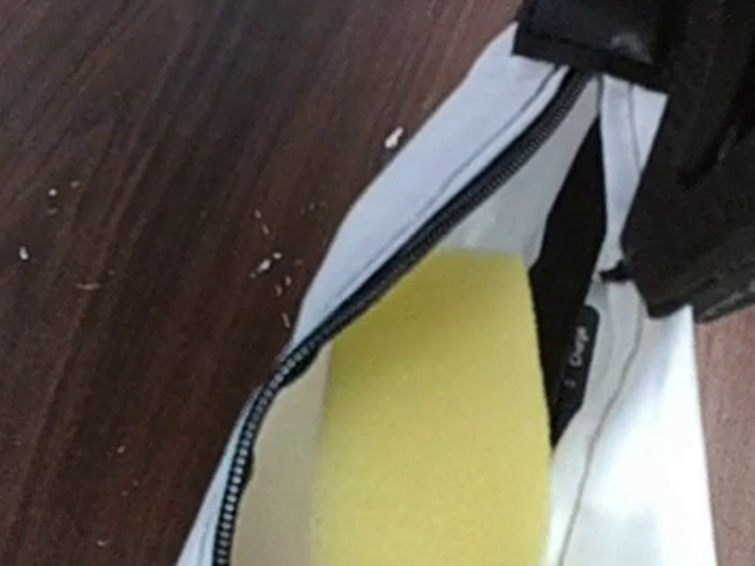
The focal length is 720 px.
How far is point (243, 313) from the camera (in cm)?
20.3
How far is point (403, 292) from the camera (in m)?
0.100
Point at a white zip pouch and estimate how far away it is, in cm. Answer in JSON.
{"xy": [524, 167], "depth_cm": 11.3}
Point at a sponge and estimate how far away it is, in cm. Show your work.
Pixel: (432, 443)
Edges: (314, 488), (548, 496)
Size in pixels = √((548 − 314)² + (496 − 488)²) = 234 px
Actual size ≈ 2.8 cm
Depth = focal length × actual size ÷ size in pixels = 720 × 2.8 ÷ 234 = 8.6 cm
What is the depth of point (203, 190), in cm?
21.6
